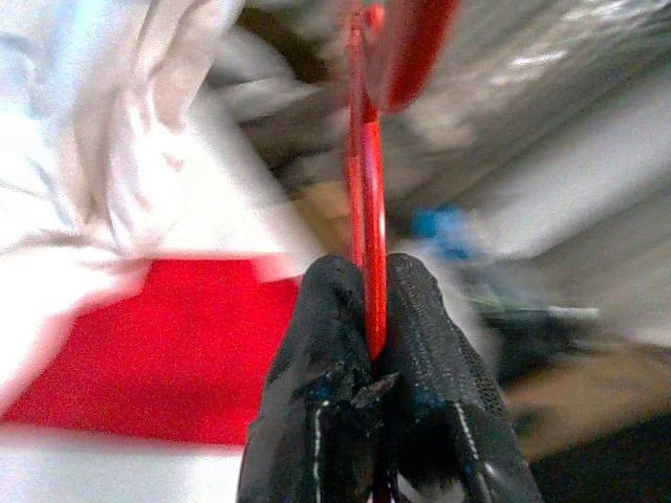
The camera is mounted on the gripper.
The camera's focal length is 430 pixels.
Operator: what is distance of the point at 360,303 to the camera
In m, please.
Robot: It's about 0.075m away.
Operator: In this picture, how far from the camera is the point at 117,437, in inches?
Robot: Somewhere near 11.0in.
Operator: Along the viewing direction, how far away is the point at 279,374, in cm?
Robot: Close to 6.3cm.
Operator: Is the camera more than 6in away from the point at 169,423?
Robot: yes
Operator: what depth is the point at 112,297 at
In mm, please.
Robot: I'd say 332mm.
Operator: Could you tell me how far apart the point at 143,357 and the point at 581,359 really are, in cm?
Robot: Somewhere around 85.7cm.
